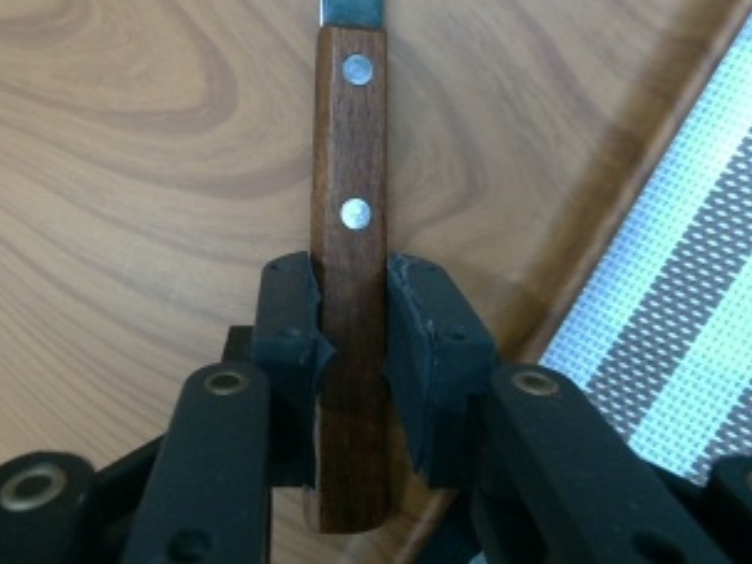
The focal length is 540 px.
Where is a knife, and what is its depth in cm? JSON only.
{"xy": [348, 493], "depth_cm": 9.0}
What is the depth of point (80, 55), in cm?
13.1
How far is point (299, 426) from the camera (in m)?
0.073
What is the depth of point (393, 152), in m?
0.113
